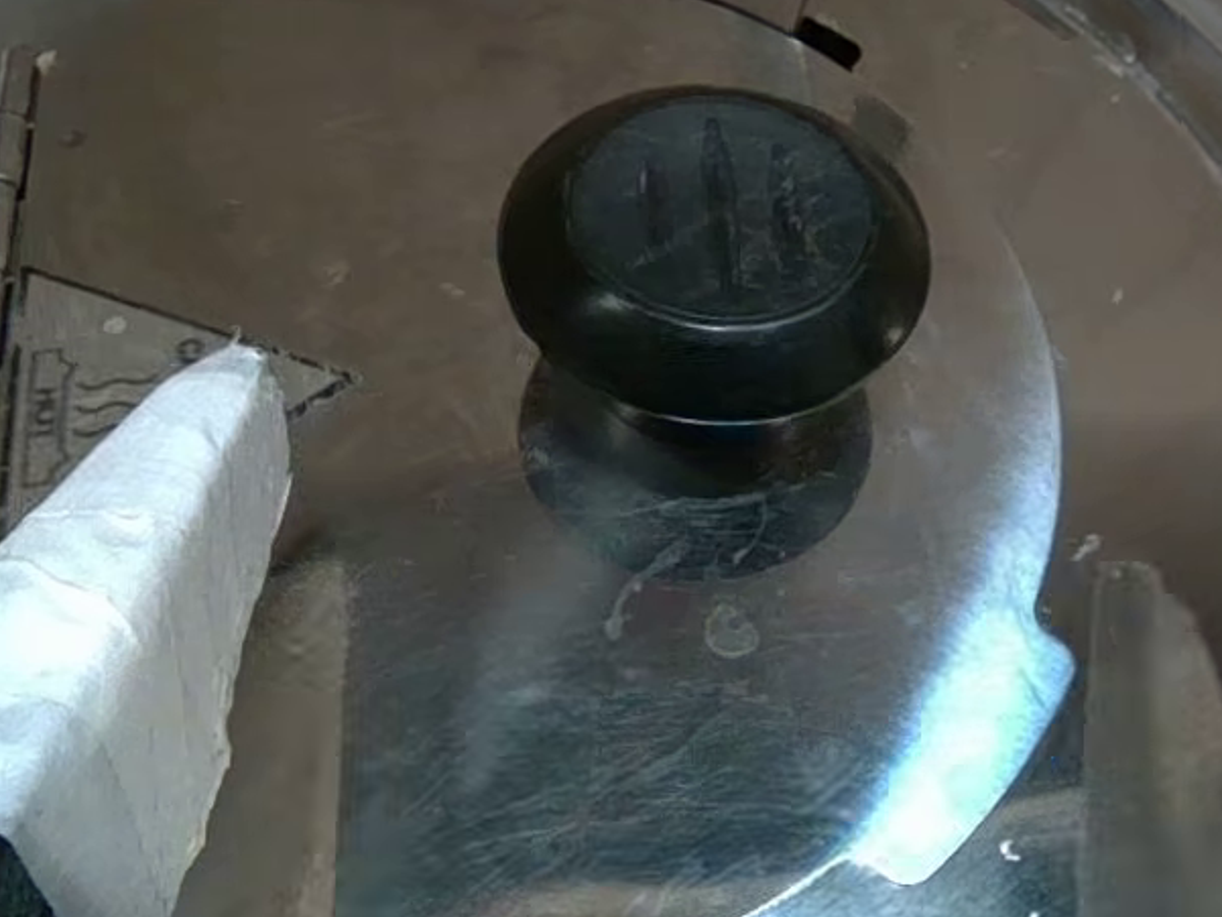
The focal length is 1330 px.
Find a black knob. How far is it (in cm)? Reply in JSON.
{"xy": [710, 245], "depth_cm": 12.8}
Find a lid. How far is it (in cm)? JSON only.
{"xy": [580, 773], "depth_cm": 12.7}
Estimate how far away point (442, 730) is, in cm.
12.8
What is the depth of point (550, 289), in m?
0.130
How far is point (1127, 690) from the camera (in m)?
0.135
